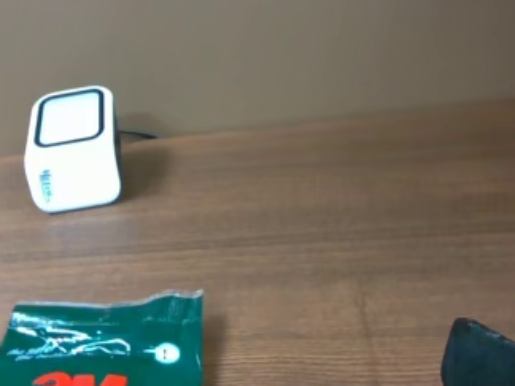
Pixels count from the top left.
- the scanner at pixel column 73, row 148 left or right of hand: Left
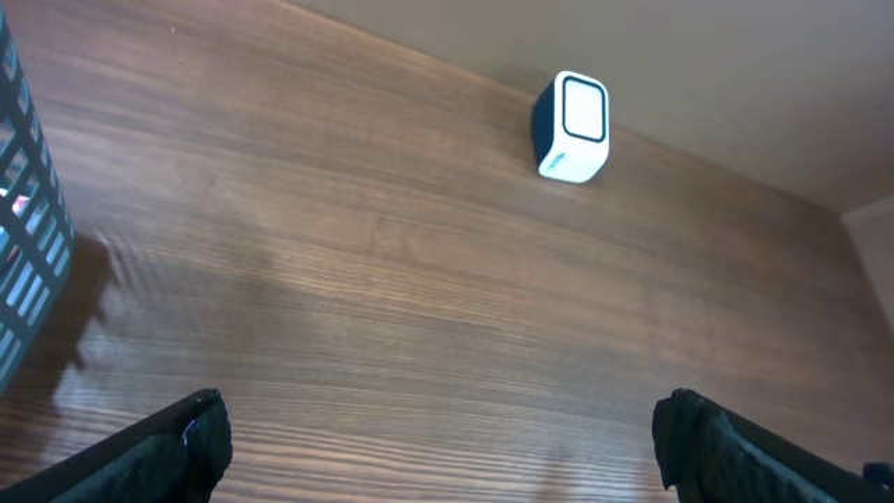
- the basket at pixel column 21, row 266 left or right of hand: Left
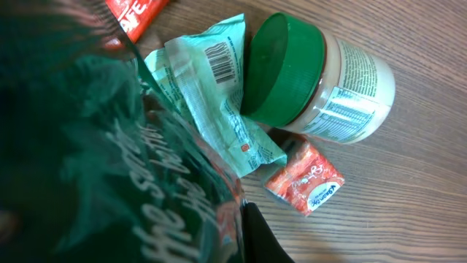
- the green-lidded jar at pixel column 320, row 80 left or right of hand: Right
